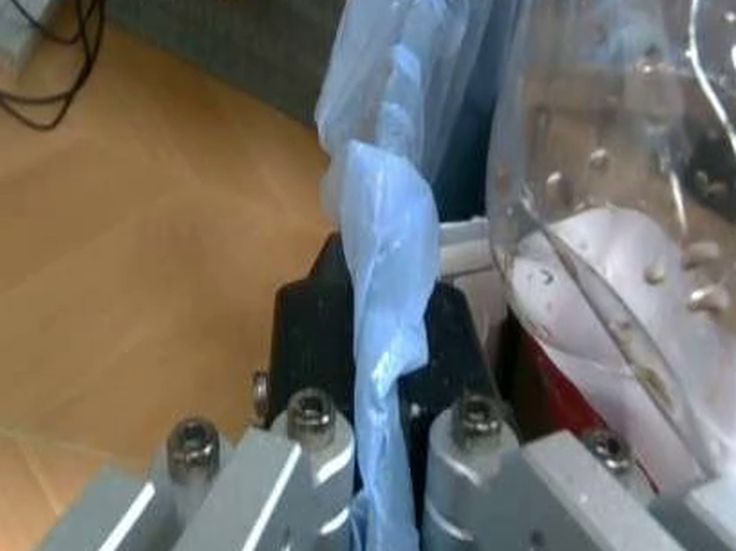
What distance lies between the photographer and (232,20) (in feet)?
3.580

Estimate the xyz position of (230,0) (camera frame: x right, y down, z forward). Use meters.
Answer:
(-0.265, -0.397, 1.101)

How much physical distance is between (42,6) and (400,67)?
3.400 ft

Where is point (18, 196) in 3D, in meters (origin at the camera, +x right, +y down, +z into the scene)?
(-0.543, -0.093, 0.859)

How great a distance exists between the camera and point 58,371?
31.75 inches

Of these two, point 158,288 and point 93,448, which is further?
point 158,288

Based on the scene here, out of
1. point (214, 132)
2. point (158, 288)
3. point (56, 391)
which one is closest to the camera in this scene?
point (56, 391)

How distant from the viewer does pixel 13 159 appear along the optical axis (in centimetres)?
87.2

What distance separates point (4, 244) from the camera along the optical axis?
2.699 ft

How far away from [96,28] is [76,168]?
241 mm

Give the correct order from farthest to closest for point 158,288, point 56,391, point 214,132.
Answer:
point 214,132
point 158,288
point 56,391

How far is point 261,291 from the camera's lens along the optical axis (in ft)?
3.425

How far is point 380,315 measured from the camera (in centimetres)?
9.7

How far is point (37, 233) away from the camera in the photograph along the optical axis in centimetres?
85.5

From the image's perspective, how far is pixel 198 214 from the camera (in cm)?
102.5

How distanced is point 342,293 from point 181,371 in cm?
85.8

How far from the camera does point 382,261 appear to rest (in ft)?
0.319

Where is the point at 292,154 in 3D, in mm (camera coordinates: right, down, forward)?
(-158, -187, 1196)

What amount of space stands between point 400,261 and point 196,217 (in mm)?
977

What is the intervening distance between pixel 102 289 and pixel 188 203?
0.205 meters

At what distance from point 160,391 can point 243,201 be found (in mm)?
329

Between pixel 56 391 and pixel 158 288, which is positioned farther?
pixel 158 288
